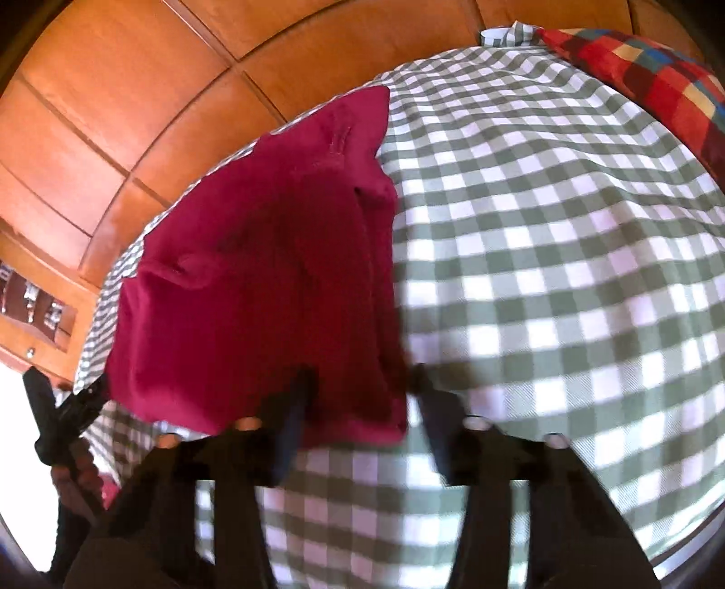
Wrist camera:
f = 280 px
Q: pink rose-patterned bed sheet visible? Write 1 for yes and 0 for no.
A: 0
